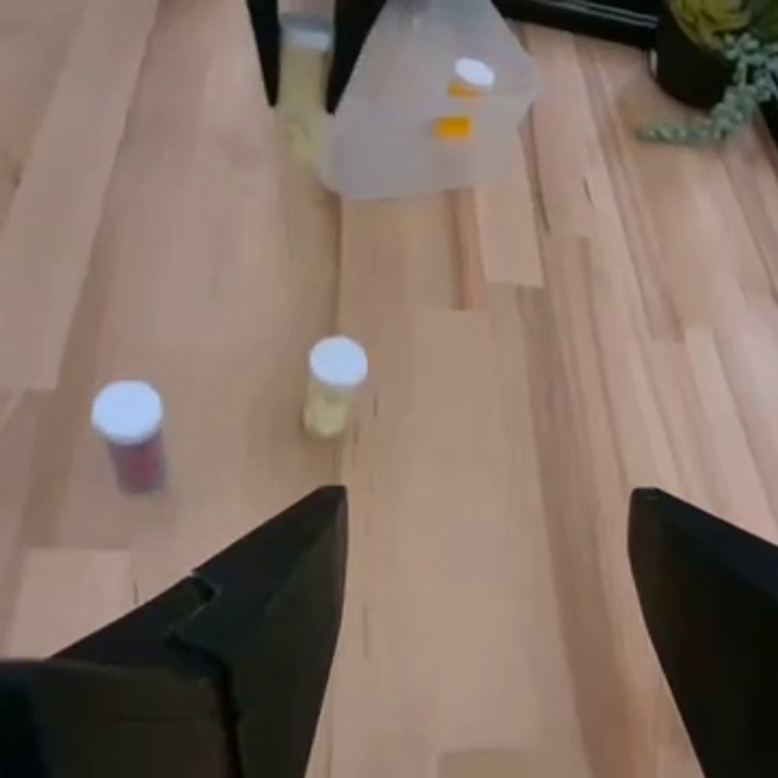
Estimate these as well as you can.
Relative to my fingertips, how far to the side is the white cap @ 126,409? Taken left-right from the claw, the white cap @ 126,409 is located 13.3 centimetres to the left.
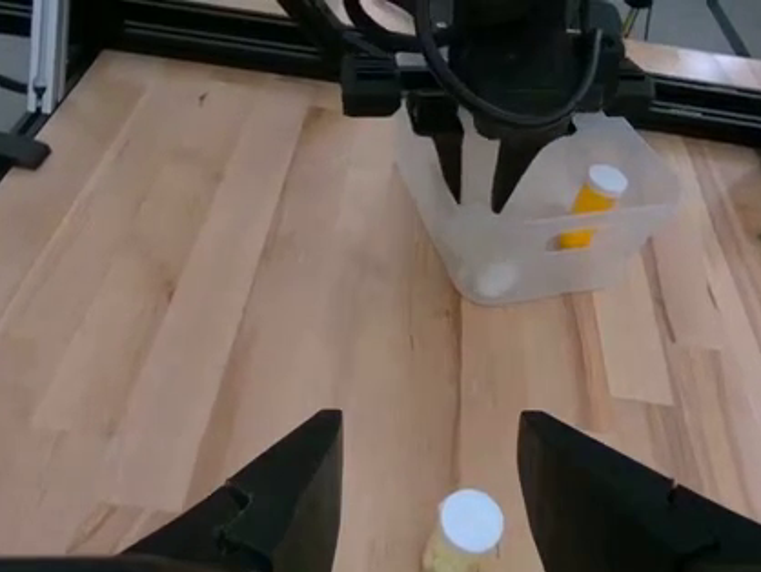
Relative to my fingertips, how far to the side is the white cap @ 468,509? Taken left-right from the claw, the white cap @ 468,509 is located 2.5 centimetres to the right.
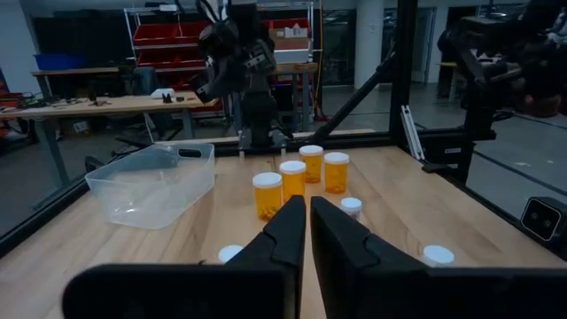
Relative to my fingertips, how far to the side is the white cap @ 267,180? Taken left-right from the claw, the white cap @ 267,180 is located 3.9 centimetres to the left.
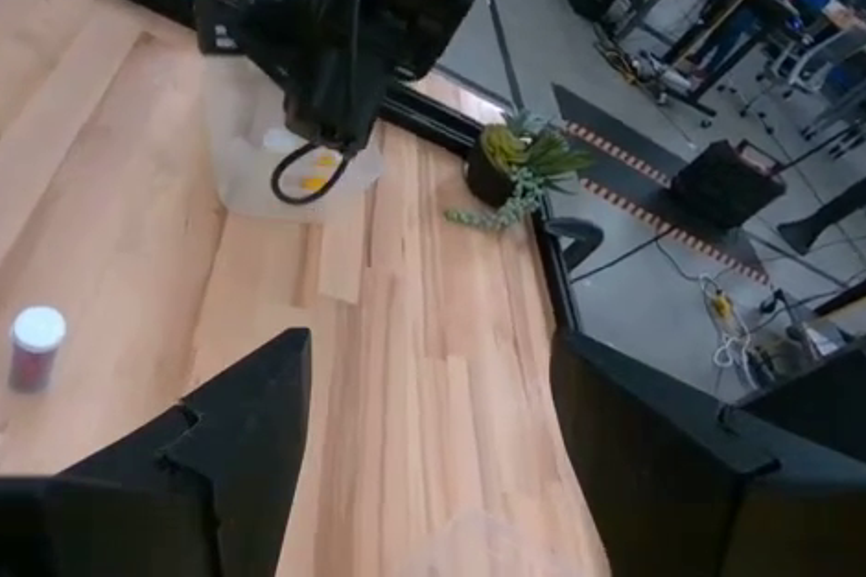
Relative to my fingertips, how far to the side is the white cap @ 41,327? Taken left-right from the claw, the white cap @ 41,327 is located 20.2 centimetres to the left.
